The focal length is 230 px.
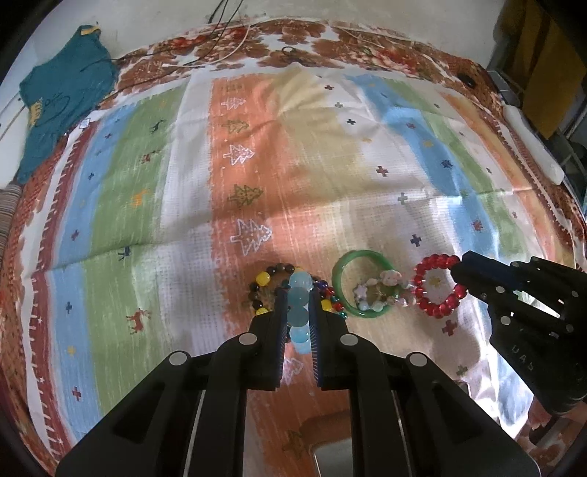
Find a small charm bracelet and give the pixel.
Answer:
[382, 294]

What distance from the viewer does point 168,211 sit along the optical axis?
236 millimetres

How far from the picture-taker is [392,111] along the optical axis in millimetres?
375

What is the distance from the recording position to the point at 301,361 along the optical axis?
0.190 m

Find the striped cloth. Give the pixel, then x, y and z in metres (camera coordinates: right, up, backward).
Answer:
(257, 165), at (-0.052, 0.099, -0.279)

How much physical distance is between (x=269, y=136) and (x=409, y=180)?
21.3 centimetres

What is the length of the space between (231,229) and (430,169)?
1.035 feet

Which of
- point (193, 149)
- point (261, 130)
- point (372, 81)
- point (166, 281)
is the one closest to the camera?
point (166, 281)

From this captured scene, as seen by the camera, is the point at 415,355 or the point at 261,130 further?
the point at 261,130

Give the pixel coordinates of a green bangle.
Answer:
(363, 283)

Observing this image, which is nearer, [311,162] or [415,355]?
[415,355]

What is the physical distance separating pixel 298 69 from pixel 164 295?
50.1 centimetres

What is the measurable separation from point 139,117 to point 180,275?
359 millimetres

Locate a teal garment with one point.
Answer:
[59, 99]

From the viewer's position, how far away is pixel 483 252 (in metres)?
0.256

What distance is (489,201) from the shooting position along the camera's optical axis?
0.305m

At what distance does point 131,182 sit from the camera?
0.820 ft

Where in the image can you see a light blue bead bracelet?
(299, 301)

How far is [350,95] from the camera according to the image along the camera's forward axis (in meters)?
0.378

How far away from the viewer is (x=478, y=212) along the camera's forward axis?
28.2 cm

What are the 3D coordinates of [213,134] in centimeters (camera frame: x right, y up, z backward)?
(-12.7, 16.2, -29.5)

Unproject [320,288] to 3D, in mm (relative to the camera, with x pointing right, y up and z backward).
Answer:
(22, -45, -216)
